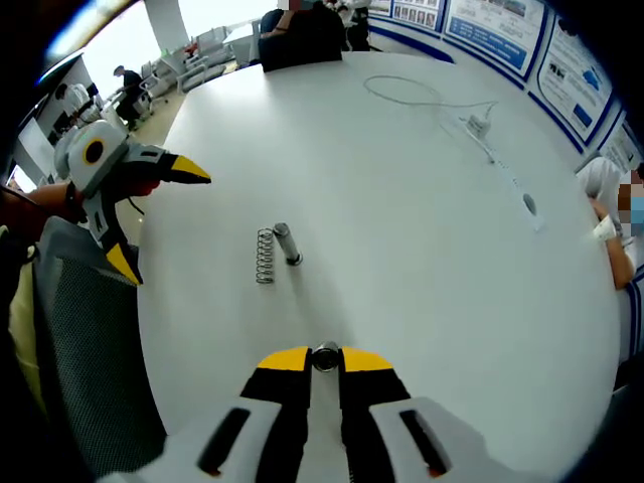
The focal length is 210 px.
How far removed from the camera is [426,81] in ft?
1.239

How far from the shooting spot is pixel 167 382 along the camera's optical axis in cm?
14.5

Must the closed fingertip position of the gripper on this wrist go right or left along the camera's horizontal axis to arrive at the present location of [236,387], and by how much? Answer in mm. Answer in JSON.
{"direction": "left", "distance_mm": 85}

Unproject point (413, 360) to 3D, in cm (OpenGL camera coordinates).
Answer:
(7.7, -9.9, -15.7)

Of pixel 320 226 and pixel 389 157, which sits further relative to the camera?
pixel 389 157

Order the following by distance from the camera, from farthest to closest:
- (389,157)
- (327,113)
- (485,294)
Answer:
1. (327,113)
2. (389,157)
3. (485,294)

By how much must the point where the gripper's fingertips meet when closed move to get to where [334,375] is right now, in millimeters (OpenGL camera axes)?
(3, -46, -30)

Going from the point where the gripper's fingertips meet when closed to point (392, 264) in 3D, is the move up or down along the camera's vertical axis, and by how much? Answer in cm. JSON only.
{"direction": "up", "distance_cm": 4.7}

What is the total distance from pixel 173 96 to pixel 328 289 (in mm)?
3880

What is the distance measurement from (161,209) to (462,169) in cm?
43.3

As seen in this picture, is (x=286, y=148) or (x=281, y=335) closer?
(x=281, y=335)

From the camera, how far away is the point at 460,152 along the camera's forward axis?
0.259 meters

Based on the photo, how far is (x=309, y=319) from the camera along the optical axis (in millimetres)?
176

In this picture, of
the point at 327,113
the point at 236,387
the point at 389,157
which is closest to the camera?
the point at 236,387

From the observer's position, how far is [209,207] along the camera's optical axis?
22.6 centimetres

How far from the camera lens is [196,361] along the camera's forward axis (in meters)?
0.158

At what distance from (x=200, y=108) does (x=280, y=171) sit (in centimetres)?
34.0

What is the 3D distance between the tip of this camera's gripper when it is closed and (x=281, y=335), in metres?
0.064

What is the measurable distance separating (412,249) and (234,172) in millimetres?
232

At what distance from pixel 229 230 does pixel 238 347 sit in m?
0.121

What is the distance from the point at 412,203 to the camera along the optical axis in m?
0.220

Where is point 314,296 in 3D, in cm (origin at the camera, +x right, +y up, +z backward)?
(-1.0, -4.3, -18.4)

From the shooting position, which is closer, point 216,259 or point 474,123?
point 216,259

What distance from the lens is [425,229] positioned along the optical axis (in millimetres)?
207

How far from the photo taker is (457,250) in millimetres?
197

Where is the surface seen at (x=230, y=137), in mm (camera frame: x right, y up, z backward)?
(-151, 176, -281)

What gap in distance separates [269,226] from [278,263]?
1.64 inches
